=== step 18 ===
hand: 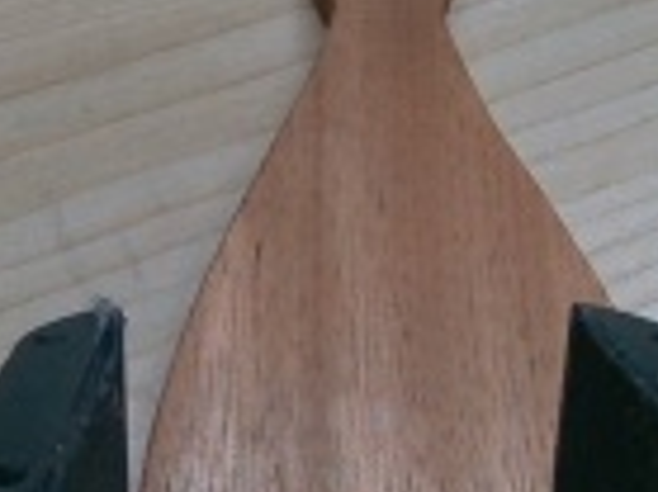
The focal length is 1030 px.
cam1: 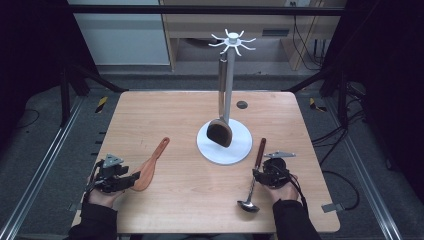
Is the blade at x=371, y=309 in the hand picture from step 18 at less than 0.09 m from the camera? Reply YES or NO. NO.
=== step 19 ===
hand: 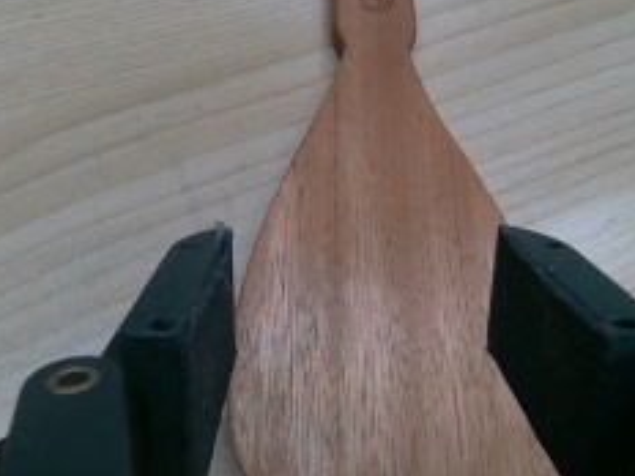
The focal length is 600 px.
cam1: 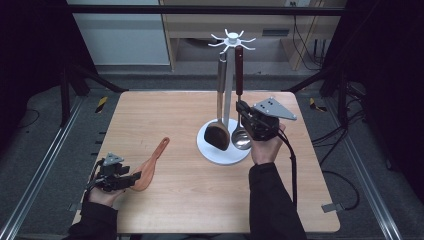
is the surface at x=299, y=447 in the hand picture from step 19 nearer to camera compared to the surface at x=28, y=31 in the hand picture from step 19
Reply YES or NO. YES.
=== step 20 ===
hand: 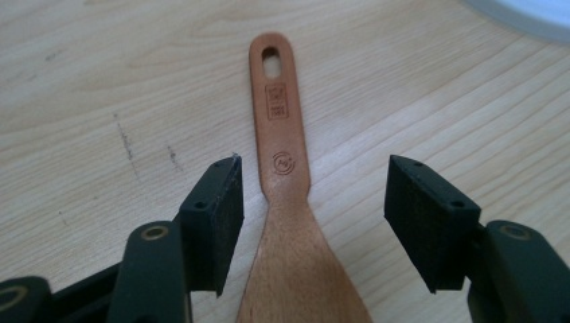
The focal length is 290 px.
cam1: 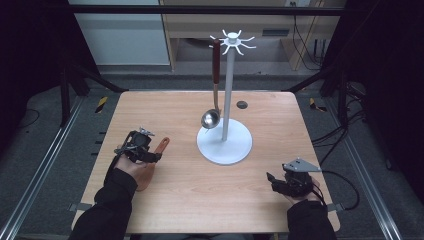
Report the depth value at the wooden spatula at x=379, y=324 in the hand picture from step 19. 0.136 m.
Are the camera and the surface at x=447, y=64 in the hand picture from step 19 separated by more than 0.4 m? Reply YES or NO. NO.
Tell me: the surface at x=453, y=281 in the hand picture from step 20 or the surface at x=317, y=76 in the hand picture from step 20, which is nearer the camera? The surface at x=453, y=281 in the hand picture from step 20.
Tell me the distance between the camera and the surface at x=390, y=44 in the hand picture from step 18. 0.176 m.
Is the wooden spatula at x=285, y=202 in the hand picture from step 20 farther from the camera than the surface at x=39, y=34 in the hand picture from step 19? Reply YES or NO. NO.
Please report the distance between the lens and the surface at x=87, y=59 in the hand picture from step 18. 0.177 m.
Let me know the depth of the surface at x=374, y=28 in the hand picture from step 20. 0.174 m.
